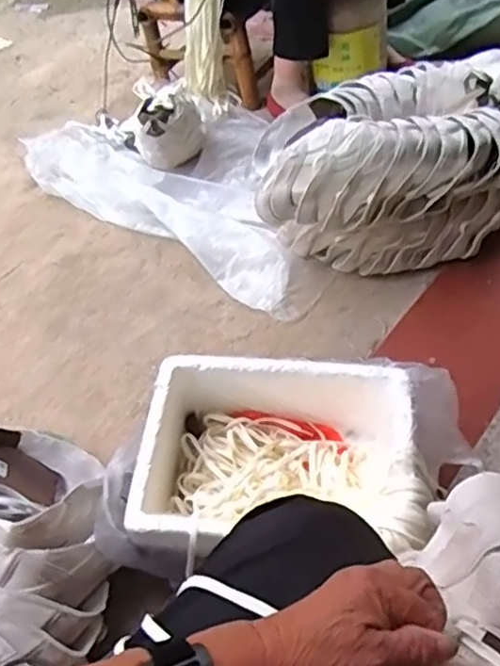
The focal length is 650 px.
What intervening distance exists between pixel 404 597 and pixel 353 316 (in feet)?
2.647

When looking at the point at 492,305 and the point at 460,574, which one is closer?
the point at 460,574

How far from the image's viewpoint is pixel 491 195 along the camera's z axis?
1130mm

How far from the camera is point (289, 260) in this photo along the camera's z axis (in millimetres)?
1225

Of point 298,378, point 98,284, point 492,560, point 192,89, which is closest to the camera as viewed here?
point 492,560

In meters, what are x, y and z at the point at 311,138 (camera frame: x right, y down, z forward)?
(0.101, -0.319, 1.061)

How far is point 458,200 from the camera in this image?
3.648ft

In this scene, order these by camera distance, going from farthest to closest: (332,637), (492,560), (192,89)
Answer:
(192,89) > (492,560) > (332,637)

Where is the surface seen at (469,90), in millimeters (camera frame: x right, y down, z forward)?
(385, -424, 1125)

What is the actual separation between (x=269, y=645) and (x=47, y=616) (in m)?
0.474

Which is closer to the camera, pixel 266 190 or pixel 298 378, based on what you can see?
pixel 298 378

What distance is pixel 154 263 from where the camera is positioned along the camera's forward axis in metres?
1.320

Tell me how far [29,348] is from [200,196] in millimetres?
471

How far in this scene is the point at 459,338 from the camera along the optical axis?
108.0 cm

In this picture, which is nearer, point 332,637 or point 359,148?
point 332,637

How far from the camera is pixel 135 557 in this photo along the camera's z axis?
2.533ft

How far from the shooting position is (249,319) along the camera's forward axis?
119.6cm

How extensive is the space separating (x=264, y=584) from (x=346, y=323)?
2.404ft

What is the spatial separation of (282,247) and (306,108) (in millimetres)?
261

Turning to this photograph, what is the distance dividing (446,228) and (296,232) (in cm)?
27.7

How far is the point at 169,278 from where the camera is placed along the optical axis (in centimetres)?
129.0

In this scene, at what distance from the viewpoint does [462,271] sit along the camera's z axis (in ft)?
3.809

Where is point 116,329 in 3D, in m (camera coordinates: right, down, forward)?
(-0.255, -0.007, 1.237)
